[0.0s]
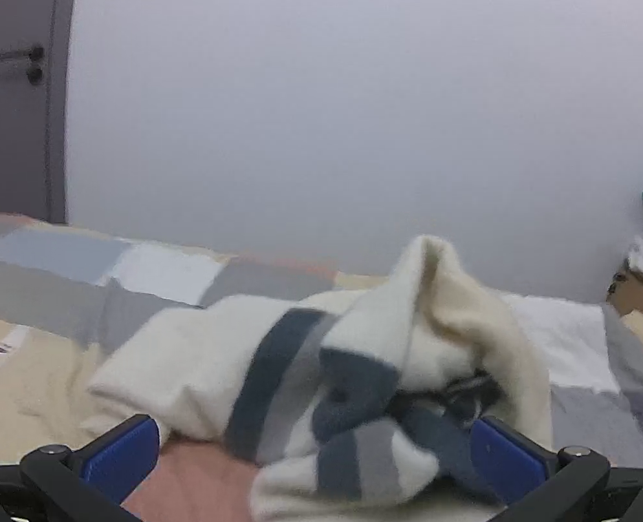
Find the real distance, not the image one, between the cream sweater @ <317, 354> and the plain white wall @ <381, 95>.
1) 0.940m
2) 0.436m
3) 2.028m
1
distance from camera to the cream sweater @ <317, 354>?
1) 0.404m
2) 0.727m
1
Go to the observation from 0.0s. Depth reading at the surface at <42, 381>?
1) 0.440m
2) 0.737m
1
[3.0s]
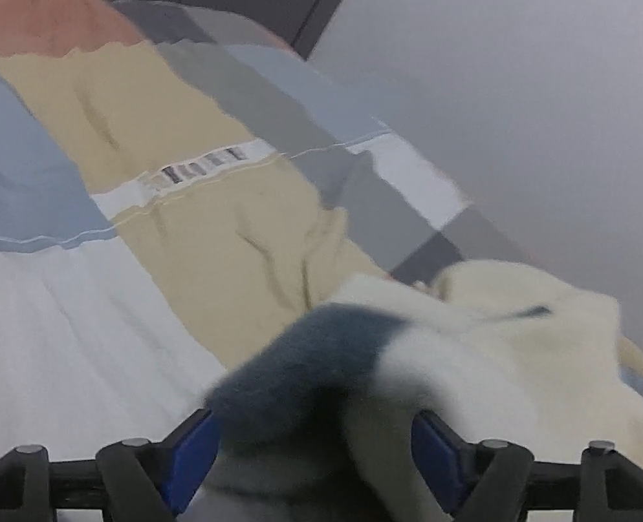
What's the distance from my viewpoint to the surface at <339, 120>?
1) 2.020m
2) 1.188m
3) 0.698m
3
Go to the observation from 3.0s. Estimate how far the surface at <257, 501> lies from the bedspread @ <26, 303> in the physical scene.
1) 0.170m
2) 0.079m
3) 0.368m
1
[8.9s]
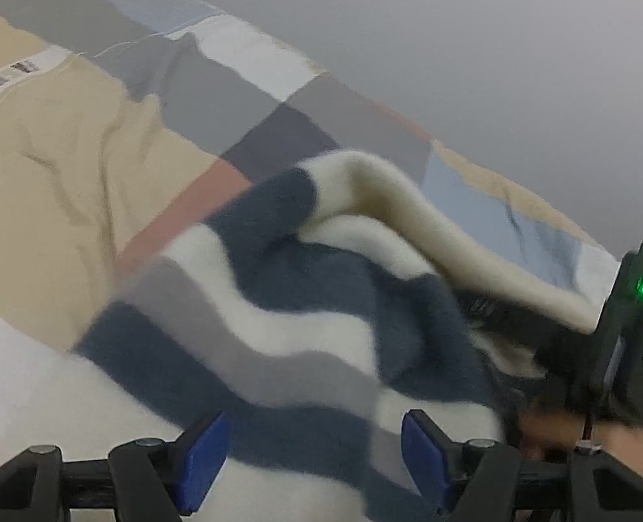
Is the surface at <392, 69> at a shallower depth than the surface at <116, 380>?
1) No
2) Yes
1
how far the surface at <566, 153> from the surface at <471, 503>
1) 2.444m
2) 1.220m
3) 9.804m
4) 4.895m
2
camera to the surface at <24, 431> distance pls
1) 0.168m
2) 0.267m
1
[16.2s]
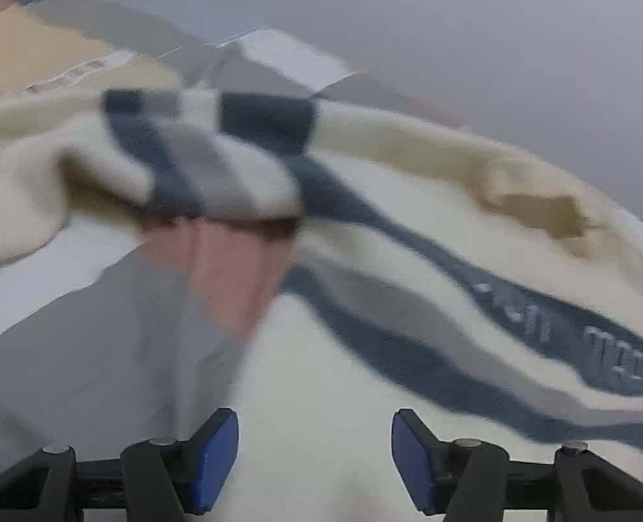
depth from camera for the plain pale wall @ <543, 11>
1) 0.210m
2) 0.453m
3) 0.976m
3
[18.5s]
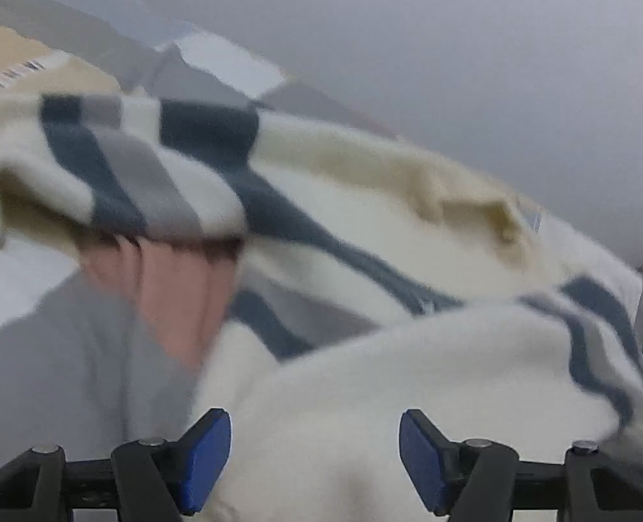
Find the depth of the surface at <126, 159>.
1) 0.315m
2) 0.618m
1
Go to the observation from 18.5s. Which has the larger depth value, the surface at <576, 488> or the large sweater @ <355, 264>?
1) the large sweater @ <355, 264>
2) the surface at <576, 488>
1
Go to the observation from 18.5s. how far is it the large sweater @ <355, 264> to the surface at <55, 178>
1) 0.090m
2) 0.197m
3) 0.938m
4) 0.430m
2
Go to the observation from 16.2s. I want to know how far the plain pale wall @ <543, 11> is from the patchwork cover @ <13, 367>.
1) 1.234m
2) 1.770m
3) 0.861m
1
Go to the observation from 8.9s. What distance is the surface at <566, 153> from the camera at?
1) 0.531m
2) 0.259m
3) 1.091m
3
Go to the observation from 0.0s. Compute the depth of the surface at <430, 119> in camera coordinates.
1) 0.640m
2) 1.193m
2
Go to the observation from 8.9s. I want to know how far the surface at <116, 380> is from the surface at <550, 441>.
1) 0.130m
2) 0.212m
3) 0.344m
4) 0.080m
2
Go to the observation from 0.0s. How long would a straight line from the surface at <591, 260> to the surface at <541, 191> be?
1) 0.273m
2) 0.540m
1
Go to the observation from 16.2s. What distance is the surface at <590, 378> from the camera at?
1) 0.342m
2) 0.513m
1
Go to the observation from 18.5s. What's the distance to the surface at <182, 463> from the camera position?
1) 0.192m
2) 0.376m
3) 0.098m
3
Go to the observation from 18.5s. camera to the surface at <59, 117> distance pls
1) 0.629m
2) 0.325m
2
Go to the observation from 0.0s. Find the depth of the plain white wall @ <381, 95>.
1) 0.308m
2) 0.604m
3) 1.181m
3
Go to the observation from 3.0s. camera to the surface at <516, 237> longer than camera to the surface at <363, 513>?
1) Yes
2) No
1
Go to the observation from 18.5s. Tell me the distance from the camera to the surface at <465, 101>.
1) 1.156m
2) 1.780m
1
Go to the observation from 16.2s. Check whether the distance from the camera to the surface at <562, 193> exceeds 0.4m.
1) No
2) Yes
2
